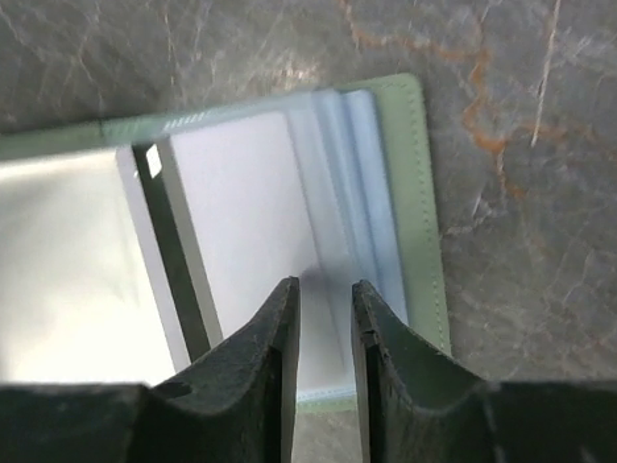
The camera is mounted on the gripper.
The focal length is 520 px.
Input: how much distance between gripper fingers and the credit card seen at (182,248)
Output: approximately 4.8 centimeters
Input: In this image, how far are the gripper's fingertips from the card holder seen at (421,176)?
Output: approximately 4.6 centimeters
